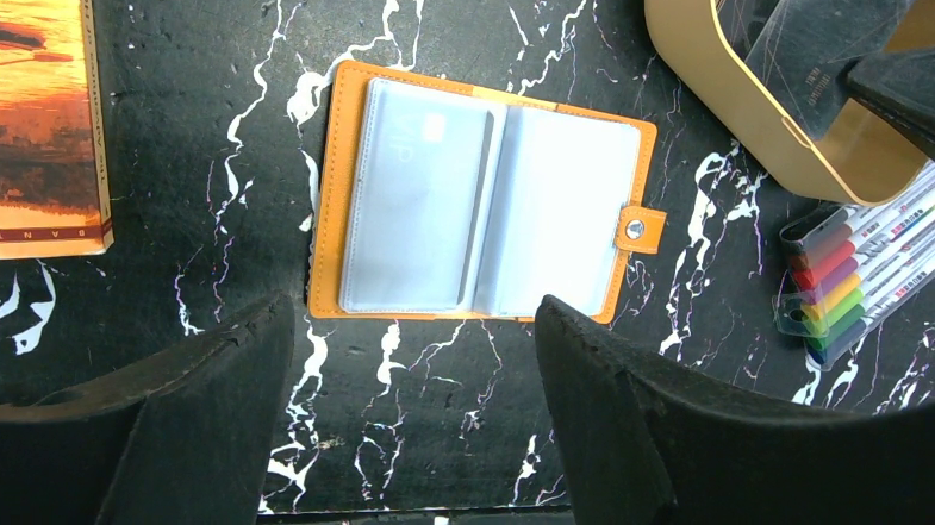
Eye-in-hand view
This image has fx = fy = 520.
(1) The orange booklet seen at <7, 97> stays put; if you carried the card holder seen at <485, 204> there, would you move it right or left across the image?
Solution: Left.
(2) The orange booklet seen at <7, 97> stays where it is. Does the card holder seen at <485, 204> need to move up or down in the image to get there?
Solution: Up.
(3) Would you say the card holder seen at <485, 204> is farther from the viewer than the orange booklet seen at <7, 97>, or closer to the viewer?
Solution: Farther.
